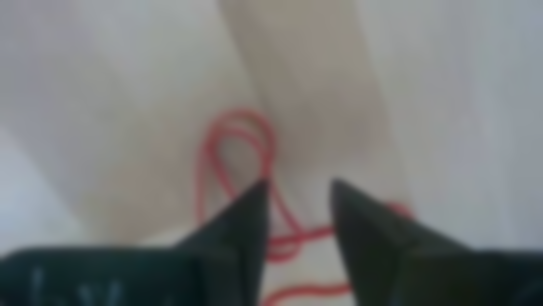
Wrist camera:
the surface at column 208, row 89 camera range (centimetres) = 10.7
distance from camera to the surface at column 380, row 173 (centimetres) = 12.6
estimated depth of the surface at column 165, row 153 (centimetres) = 11.3
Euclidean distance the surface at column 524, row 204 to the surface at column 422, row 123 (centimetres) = 7.6
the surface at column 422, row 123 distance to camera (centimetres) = 12.1
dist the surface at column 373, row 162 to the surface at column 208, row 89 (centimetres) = 7.8
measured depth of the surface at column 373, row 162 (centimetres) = 12.4
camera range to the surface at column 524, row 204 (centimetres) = 13.9
